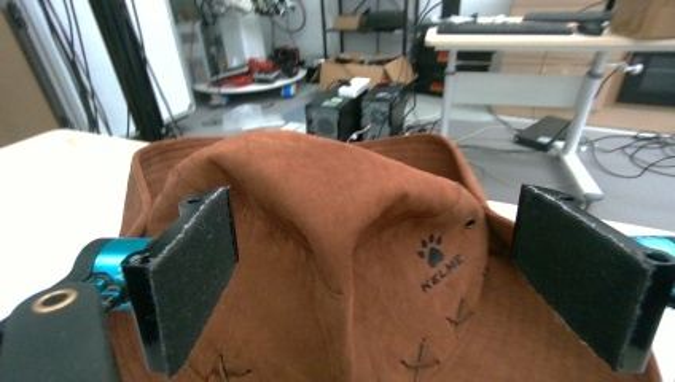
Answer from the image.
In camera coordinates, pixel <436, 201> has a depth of 17.3cm.
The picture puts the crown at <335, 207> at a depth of 13.8cm.
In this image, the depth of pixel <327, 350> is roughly 15.3cm.
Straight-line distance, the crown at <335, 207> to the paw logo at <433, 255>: 9.0cm.
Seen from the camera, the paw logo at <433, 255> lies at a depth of 20.1cm.
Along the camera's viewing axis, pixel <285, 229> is 16.8cm out.
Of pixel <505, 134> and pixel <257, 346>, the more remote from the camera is pixel <505, 134>.
